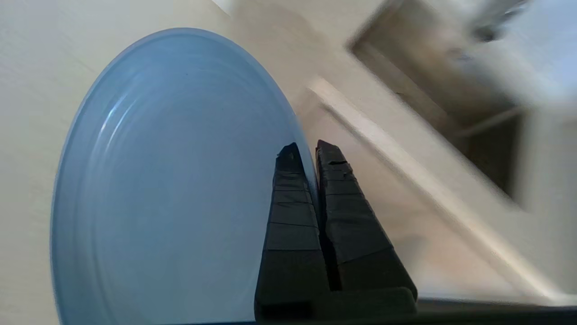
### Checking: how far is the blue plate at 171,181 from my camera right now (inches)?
7.3 inches.

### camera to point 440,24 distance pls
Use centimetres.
83.3 centimetres.

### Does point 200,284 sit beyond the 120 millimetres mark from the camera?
Yep.

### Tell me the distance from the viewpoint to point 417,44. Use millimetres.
898 millimetres.

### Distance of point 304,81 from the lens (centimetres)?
51.5 centimetres.

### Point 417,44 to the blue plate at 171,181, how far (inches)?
37.1 inches.

